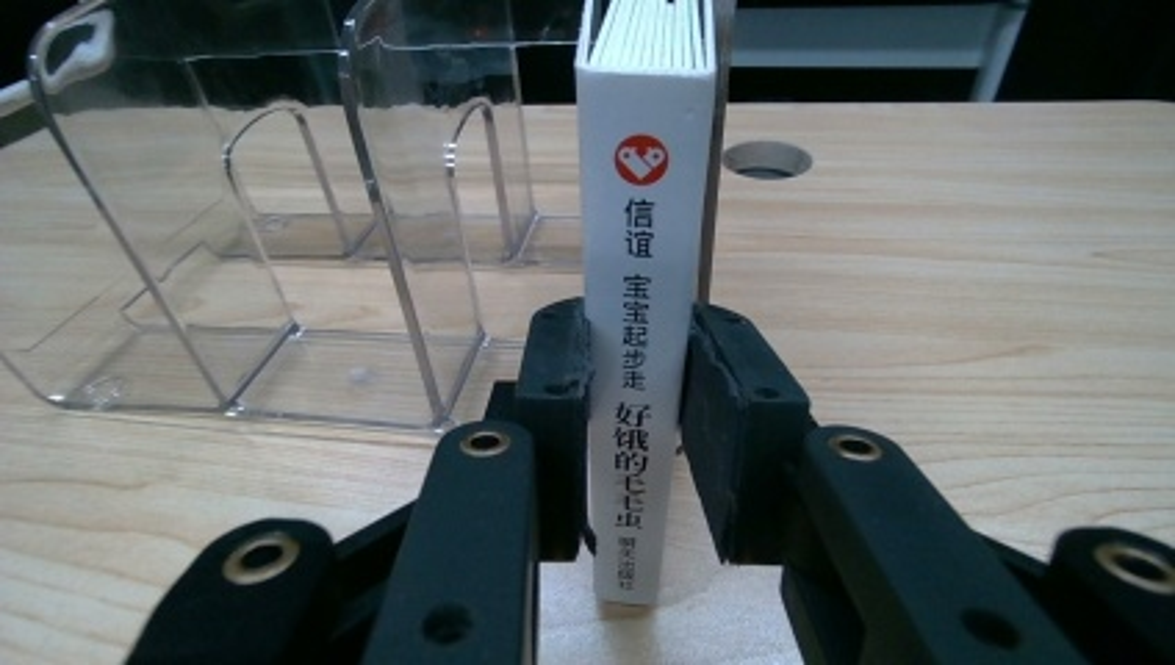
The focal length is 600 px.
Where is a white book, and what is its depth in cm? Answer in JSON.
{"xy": [647, 65], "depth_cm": 7.0}
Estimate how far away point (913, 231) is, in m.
0.276
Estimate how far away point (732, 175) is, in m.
0.329
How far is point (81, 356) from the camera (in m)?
0.250
